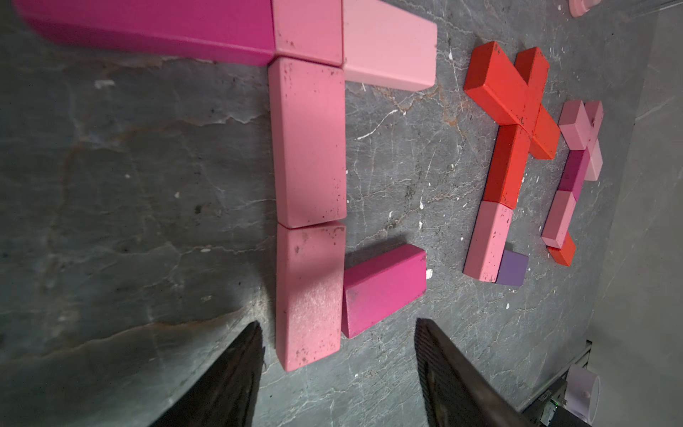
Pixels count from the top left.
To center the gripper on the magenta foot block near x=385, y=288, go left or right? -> right
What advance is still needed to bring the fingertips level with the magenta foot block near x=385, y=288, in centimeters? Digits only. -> 3.6
